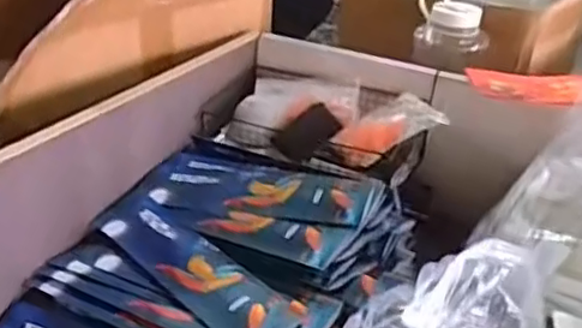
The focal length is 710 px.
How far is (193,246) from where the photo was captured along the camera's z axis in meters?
0.752

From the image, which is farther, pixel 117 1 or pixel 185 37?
pixel 185 37

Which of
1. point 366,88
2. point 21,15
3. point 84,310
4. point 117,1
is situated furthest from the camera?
point 21,15

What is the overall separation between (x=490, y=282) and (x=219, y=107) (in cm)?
47.9

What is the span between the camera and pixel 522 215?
2.722 ft

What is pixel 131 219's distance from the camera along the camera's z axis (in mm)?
792

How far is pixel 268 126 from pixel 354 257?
10.07 inches

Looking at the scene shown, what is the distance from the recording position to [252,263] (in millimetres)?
744

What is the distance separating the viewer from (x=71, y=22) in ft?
2.666

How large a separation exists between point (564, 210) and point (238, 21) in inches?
19.94

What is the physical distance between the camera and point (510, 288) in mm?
647

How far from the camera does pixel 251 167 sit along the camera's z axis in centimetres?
86.0

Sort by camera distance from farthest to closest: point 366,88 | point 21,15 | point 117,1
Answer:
point 21,15
point 366,88
point 117,1

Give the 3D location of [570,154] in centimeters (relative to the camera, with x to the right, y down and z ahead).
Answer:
(31.0, -1.0, 82.3)

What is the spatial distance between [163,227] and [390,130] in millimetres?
301

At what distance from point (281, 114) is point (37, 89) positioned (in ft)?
1.031

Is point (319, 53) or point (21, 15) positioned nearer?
point (319, 53)

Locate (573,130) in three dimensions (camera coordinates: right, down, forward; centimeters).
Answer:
(31.2, -3.7, 82.3)

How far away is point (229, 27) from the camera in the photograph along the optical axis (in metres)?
1.021

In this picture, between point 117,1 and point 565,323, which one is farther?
point 117,1

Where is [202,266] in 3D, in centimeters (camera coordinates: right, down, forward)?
(-9.3, 10.6, 72.2)

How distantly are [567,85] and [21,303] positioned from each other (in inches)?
27.23

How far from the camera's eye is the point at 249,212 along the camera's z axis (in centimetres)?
78.3
